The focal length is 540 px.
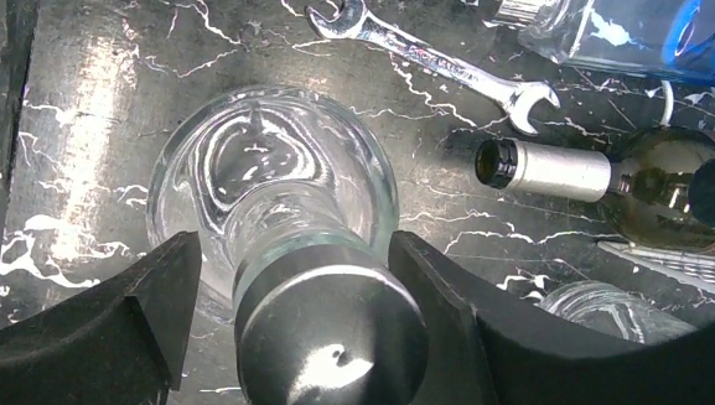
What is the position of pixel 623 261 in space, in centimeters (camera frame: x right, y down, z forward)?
(18.5, 4.1, 39.9)

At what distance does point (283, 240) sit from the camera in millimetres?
105

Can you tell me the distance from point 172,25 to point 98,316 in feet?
0.815

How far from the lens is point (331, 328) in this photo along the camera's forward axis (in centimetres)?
8.7

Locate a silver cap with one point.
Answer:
(332, 346)

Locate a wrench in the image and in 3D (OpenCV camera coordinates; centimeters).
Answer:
(433, 61), at (4.5, -8.7, 33.1)

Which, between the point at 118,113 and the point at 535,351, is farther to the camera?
the point at 118,113

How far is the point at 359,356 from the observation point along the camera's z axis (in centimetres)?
8.9

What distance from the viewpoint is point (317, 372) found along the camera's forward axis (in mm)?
87

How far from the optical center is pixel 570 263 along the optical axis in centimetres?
38.8

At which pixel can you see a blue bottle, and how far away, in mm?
[667,17], 289 mm

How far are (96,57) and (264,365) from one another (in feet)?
0.856

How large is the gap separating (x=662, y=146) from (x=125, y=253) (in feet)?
1.038

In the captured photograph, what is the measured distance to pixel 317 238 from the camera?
0.100 meters

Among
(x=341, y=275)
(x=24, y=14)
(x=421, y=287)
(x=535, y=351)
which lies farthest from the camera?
(x=24, y=14)

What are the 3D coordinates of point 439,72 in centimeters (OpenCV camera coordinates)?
(4.9, -8.0, 33.3)

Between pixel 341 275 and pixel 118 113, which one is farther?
pixel 118 113

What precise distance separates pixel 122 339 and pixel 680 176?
0.322 meters

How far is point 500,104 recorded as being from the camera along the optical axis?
0.349 meters

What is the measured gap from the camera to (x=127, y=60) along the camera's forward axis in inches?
11.35
